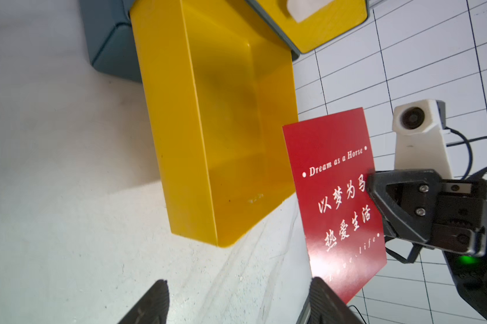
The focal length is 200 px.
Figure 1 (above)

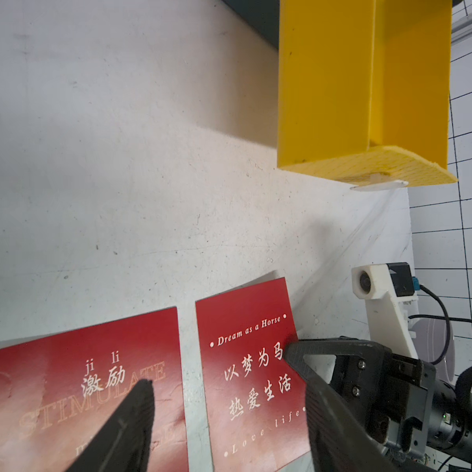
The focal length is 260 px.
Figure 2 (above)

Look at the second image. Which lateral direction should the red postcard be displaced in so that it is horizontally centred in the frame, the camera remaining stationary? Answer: right
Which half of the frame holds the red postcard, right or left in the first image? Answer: right
